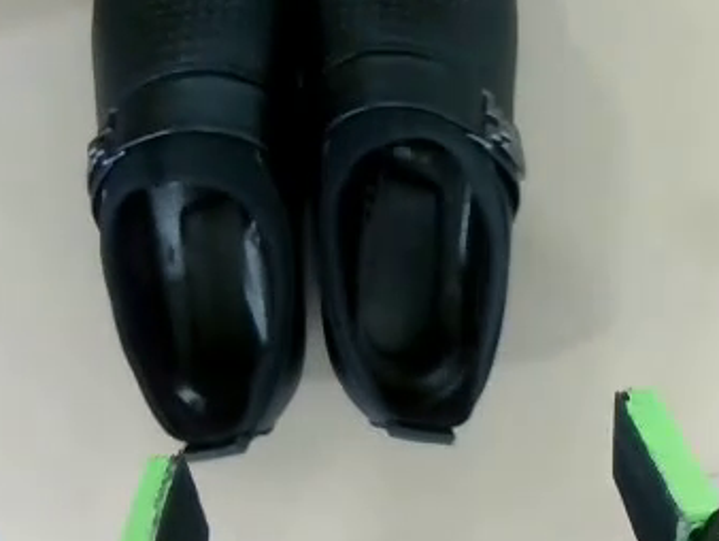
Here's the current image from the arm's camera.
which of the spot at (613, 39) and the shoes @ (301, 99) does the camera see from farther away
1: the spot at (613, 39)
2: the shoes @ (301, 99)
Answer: 1
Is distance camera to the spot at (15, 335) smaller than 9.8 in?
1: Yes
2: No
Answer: 2
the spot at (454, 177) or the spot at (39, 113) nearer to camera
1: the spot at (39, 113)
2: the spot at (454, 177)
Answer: 2
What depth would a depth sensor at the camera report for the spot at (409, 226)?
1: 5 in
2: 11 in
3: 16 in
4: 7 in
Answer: 2
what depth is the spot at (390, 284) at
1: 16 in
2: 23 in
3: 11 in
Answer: 3
